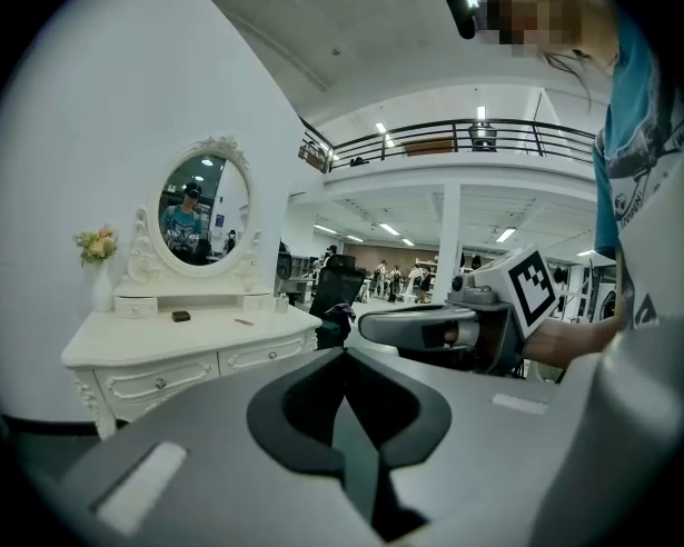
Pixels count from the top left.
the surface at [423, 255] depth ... 193 inches
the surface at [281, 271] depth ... 102 inches
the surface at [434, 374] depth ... 3 inches
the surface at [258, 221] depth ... 34 inches
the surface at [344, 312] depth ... 45 inches
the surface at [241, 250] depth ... 33 inches
